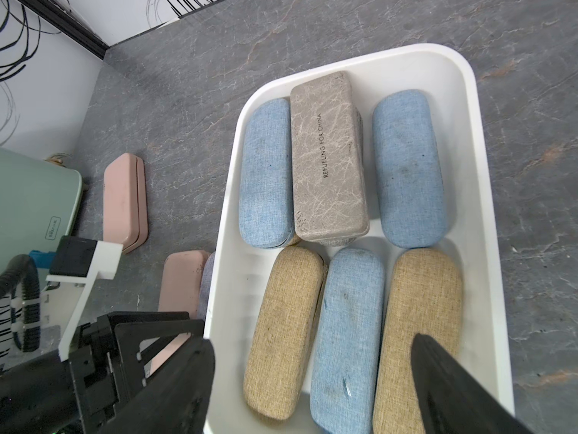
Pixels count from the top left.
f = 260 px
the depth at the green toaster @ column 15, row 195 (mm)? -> 428 mm.
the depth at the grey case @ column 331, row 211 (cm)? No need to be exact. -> 23 cm.
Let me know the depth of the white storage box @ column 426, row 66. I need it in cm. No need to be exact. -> 25 cm.
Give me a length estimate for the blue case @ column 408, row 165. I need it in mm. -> 155 mm.
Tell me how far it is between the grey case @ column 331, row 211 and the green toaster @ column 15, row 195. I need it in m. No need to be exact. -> 0.55 m.
